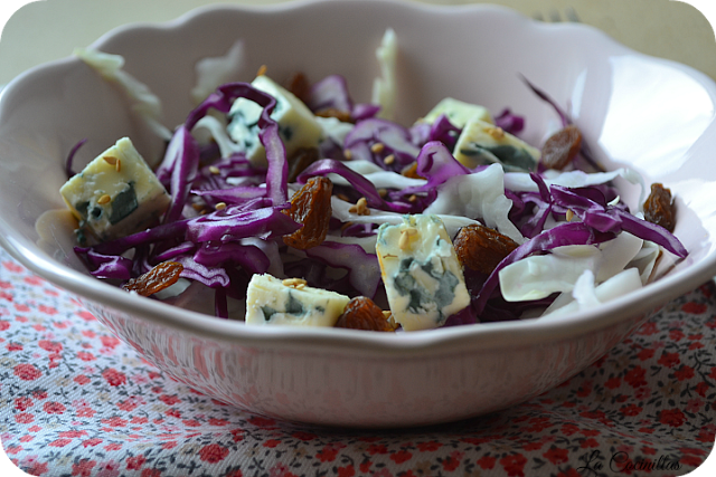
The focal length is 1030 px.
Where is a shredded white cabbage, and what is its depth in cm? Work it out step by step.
Position in the image: (547, 273)
Opposite edges: (500, 289), (601, 254)
Apparent size = √((601 − 500)² + (289 − 254)²) = 107 px
True size ≈ 2.3 cm
Distance from the camera = focal length × true size ÷ apparent size = 1030 × 2.3 ÷ 107 = 22.1 cm
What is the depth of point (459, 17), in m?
0.328
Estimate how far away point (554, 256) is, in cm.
22.8
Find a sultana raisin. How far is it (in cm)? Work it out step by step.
Position in the image: (310, 213)
Opposite edges: (301, 249), (320, 178)
Apparent size = √((320 − 301)² + (249 − 178)²) = 73 px
True size ≈ 1.7 cm
Distance from the camera = focal length × true size ÷ apparent size = 1030 × 1.7 ÷ 73 = 24.0 cm
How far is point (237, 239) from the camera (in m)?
0.240
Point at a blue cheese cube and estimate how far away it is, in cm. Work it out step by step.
Position in the image: (421, 272)
Opposite edges: (405, 217), (435, 326)
Apparent size = √((435 − 405)² + (326 − 217)²) = 113 px
True size ≈ 2.4 cm
Distance from the camera = focal length × true size ÷ apparent size = 1030 × 2.4 ÷ 113 = 21.9 cm
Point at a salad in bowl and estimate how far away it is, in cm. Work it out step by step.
Position in the image: (365, 208)
Opposite edges: (60, 190), (669, 230)
Apparent size = √((669 − 60)² + (230 − 190)²) = 610 px
True size ≈ 14.8 cm
Distance from the camera = focal length × true size ÷ apparent size = 1030 × 14.8 ÷ 610 = 25.0 cm
